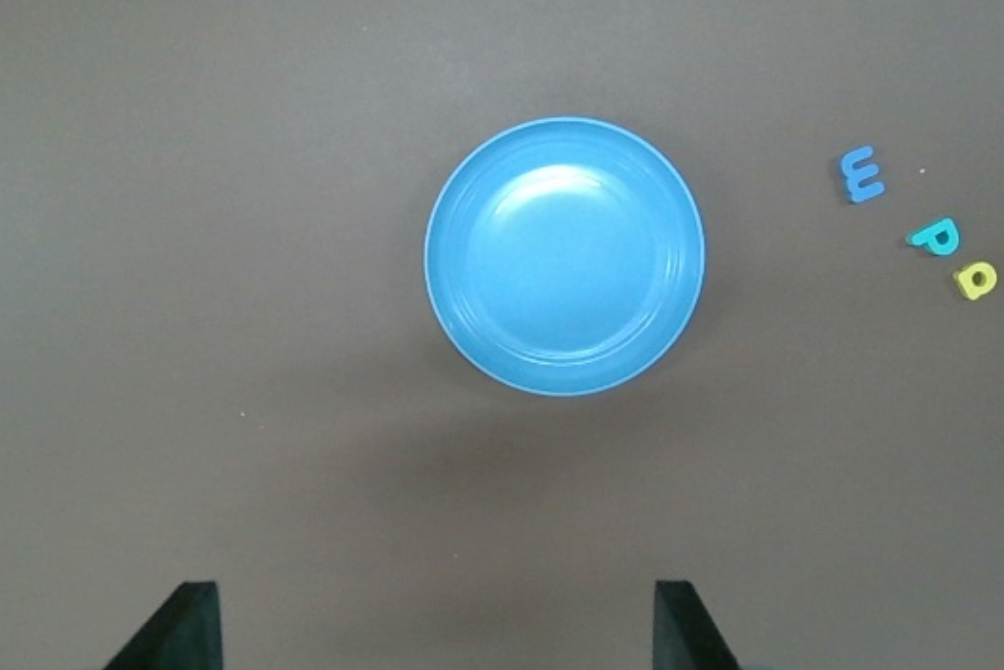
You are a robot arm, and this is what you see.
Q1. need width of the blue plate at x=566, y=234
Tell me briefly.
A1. The span of the blue plate at x=566, y=234 from edge to edge is 19.6 cm.

